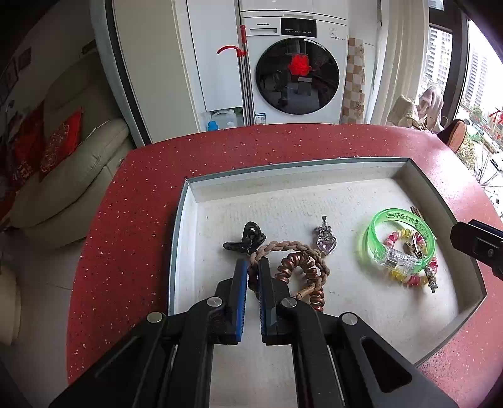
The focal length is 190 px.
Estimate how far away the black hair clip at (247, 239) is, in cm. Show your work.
True span ~ 3.0 cm
Edge pixels: (235, 251), (260, 228)
Span in the image = sqrt((260 - 235)**2 + (251 - 228)**2) = 34 px
Depth = focal length * true span / span in the image = 190 * 3.0 / 34 = 16.8 cm
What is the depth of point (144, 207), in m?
0.23
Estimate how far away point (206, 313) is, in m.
0.07
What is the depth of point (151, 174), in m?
0.27
